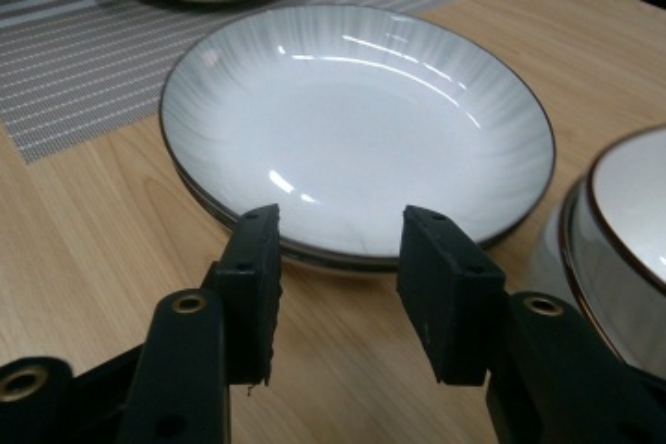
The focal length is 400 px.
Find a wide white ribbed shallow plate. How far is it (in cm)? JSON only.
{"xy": [354, 119], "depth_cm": 22.9}
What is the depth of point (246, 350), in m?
0.075
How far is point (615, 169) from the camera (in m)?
0.119
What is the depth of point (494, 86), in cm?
21.4
